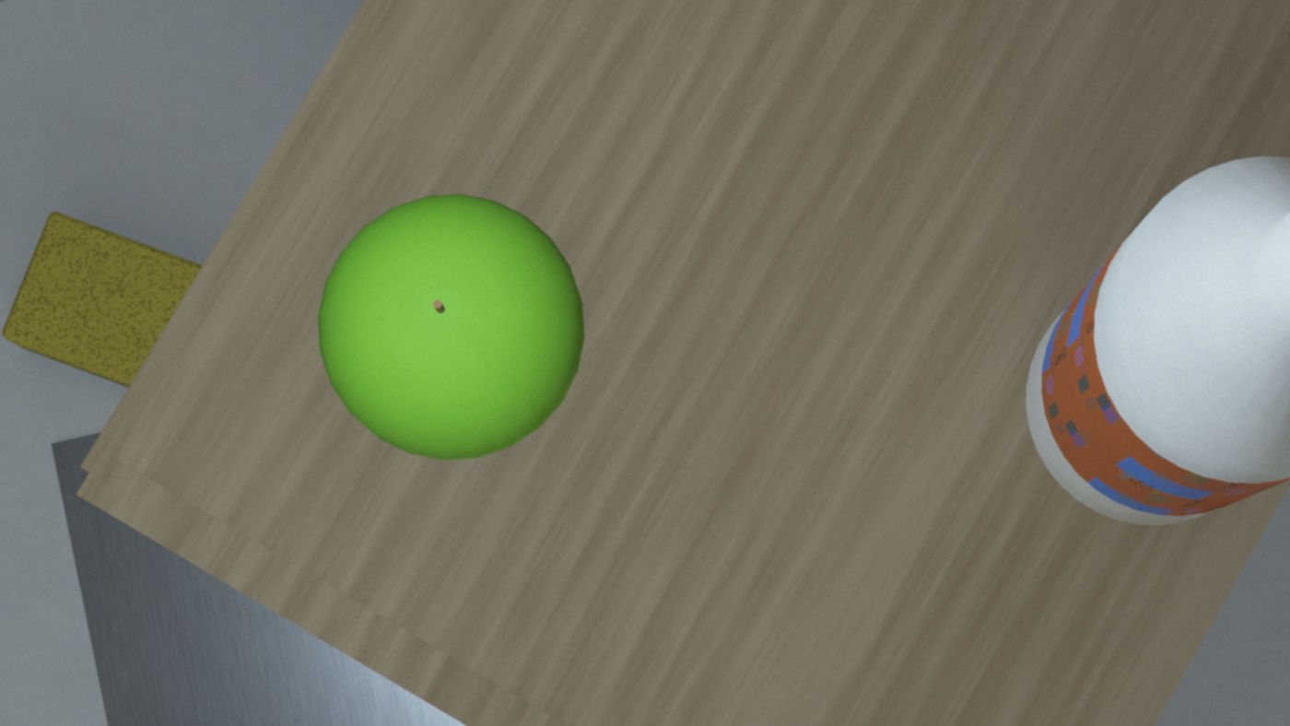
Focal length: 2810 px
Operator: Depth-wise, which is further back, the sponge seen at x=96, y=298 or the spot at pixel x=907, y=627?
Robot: The sponge seen at x=96, y=298 is the more distant one.
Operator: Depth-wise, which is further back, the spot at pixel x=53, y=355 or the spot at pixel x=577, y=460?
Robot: The spot at pixel x=53, y=355 is the more distant one.
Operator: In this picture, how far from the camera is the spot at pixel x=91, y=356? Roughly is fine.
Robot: It's about 1.3 meters away.
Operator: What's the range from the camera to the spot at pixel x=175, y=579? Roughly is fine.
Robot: Close to 1.3 meters.
